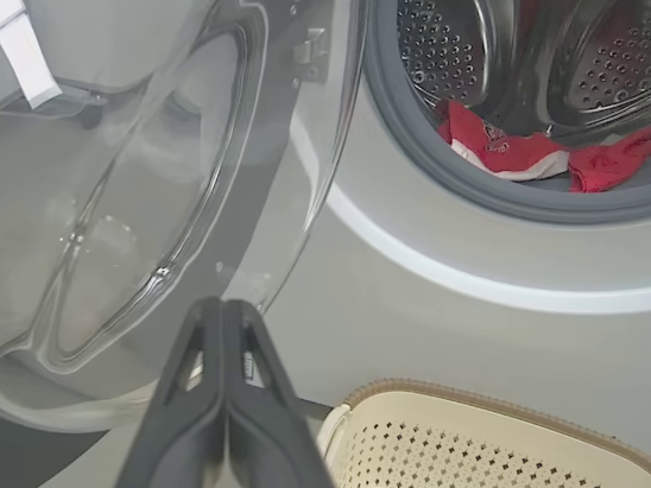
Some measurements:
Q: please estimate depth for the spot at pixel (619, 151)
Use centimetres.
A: approximately 51.1 centimetres
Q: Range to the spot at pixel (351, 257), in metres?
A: approximately 0.543 metres
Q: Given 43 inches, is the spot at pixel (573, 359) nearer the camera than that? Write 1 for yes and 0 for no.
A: 1
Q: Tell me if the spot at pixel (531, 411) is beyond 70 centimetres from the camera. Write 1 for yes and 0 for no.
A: 0
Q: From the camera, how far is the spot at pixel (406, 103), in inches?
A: approximately 19.0 inches
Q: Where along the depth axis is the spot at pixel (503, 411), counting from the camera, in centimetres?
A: approximately 55.0 centimetres
